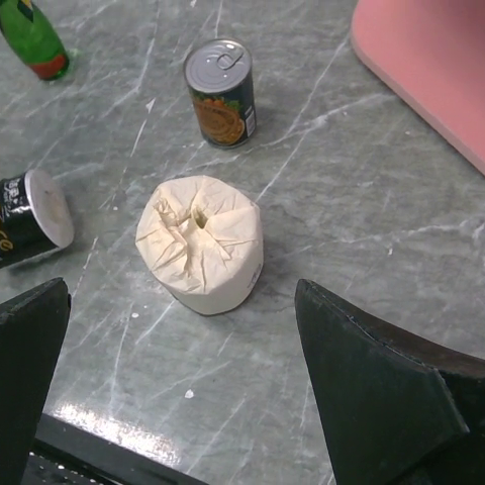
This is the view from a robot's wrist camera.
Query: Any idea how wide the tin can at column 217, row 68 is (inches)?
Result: Somewhere near 2.7 in.
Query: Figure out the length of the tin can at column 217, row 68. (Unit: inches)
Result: About 4.8 in.
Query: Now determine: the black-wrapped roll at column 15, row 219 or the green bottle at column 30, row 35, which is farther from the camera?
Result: Looks like the green bottle.
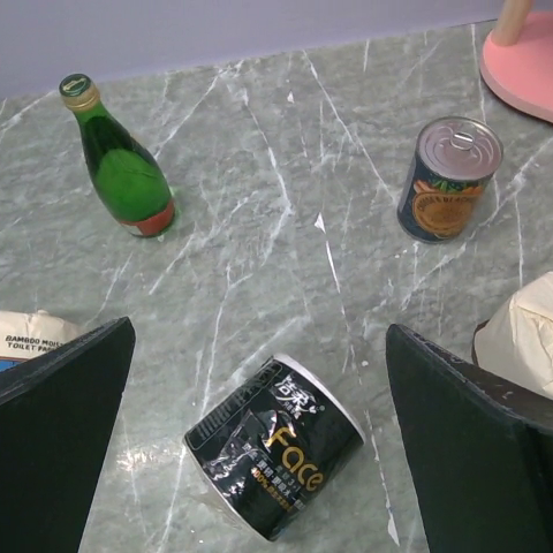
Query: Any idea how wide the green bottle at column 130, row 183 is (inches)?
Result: Somewhere near 2.0 in.
